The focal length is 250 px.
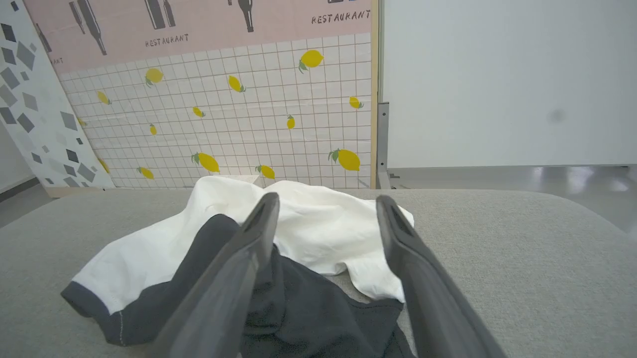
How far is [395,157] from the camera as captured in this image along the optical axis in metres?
1.08

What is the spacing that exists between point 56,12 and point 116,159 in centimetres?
60.5

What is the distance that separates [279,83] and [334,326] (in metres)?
0.80

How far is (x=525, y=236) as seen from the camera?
29.4cm

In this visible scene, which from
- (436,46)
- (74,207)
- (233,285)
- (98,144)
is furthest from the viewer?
(98,144)

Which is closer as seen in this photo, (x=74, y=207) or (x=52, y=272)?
(x=52, y=272)

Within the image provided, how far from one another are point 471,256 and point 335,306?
0.17m

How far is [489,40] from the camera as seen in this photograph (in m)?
0.82

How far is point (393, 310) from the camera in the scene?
8.20 inches

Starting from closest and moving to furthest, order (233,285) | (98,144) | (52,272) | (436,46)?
(233,285), (52,272), (436,46), (98,144)

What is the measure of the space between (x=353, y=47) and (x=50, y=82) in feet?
4.16

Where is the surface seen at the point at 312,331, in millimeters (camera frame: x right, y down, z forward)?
(-3, 118, 185)

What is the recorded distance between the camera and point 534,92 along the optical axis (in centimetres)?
86.6

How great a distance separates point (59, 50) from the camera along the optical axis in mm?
912

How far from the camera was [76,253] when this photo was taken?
0.34 m

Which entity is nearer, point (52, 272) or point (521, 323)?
point (521, 323)

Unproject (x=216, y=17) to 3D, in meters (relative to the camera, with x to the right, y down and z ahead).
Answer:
(-0.321, -0.511, 0.774)

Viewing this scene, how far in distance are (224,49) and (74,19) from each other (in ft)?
1.97

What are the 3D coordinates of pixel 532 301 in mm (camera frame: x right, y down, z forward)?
(199, 115, 217)

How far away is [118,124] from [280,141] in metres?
0.73

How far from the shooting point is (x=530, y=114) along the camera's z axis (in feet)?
2.96

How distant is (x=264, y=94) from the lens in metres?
0.87

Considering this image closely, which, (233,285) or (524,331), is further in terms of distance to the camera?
(524,331)
